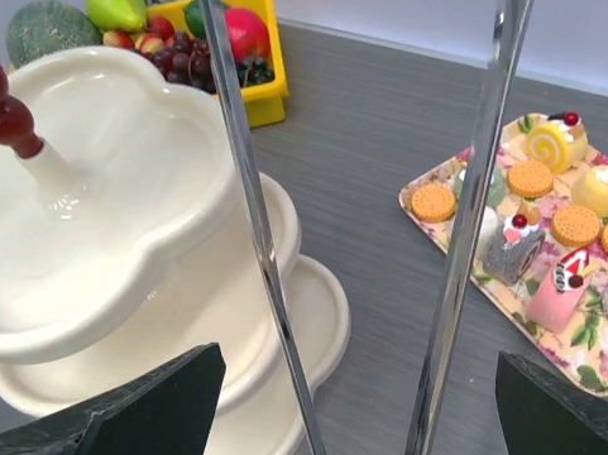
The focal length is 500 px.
If the right half of the photo were blacked out, could you still see the part of the floral tray at x=599, y=358?
Answer:
no
From the camera's view, to which side is the gripper displaced from the red knob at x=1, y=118, left or right?
Answer:
right
Judging sizes from this photo as if everything were the same distance away, would you overestimate or underestimate the size of the red knob relative to the pink pastry?
Answer:
overestimate
Would a block dropped immediately to the image-left of the pink pastry crowd the space between the pink pastry and the red knob?
Answer:
yes
If a fog effect that thickens with distance were added to this image, which of the pink pastry or the red knob would stay more clearly visible?
Answer:
the red knob
Which side of the image has the pink pastry in it, left or right?
Answer:
right
